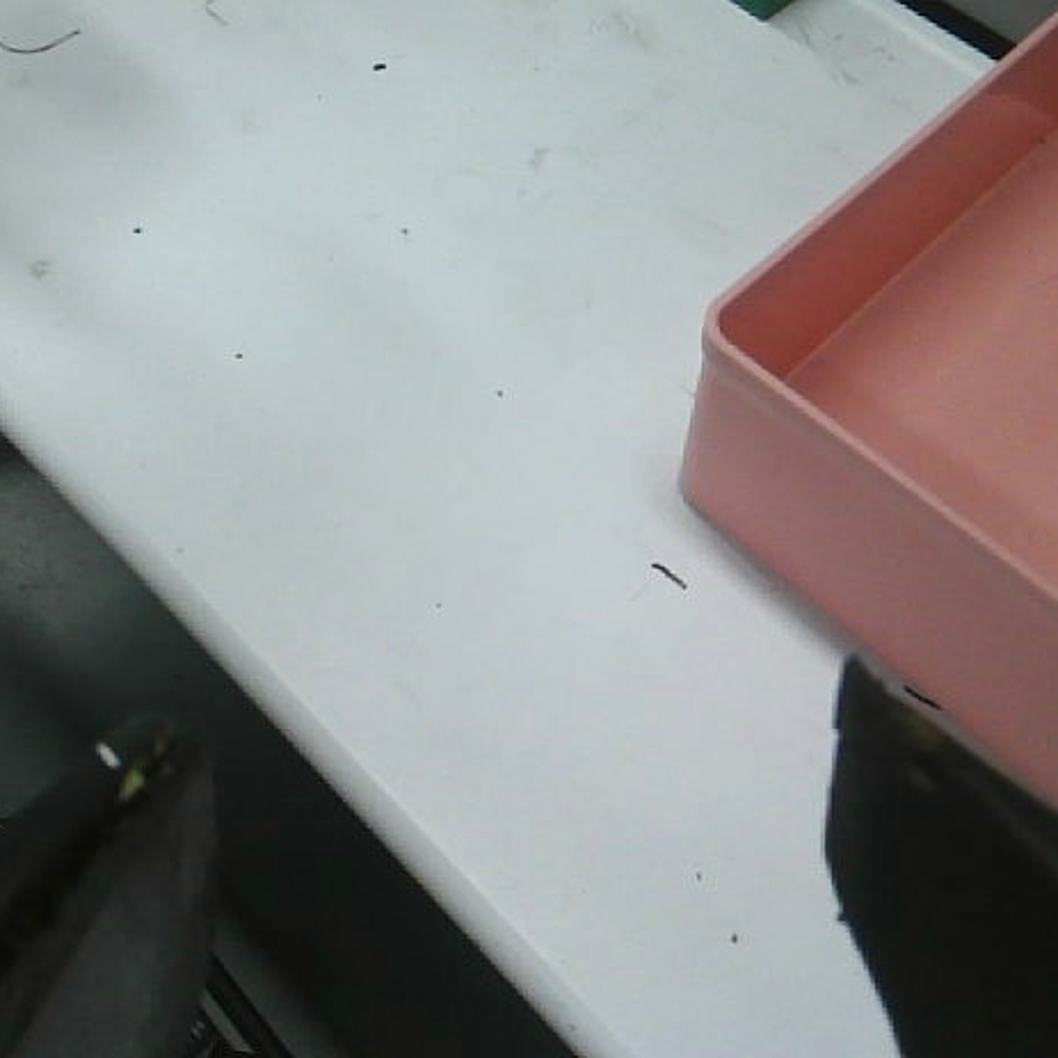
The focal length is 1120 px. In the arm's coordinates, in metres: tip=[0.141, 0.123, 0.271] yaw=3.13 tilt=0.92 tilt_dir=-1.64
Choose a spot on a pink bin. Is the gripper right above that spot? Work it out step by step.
Pink bin: pixel (963, 417)
Spot straight below the gripper: (455, 1056)
Gap right in the picture: about 0.203 m
Gap up in the picture: about 0.229 m
Picture right, in the arm's axes = (cos(yaw), sin(yaw)) = (cos(3.13), sin(3.13)) = (-1.000, 0.012)
Picture up, in the arm's axes = (-sin(yaw), cos(yaw)) = (-0.012, -1.000)
Move = gap right * picture right + gap up * picture up = 0.203 * (-1.000, 0.012) + 0.229 * (-0.012, -1.000) = (-0.206, -0.227) m
Target = tip + move = (0.141, 0.123) + (-0.206, -0.227) = (-0.065, -0.104) m
Distance to move = sqrt((-0.206)^2 + (-0.227)^2) = 0.307 m
Lined up (within 0.02 m)? 0.307 >= 0.02, so no
